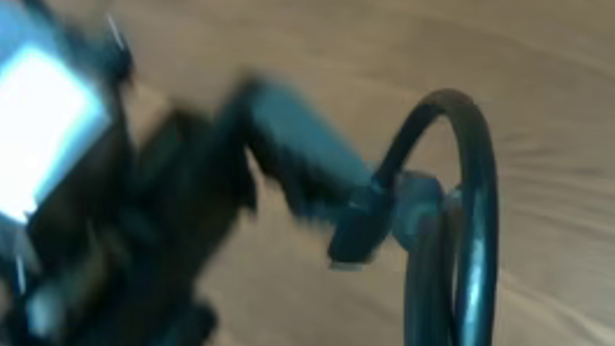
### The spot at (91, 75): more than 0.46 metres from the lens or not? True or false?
False

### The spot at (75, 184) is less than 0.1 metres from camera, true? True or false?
False

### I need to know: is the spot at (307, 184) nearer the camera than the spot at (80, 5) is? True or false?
True

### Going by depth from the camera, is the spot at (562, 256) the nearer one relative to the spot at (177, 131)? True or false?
False

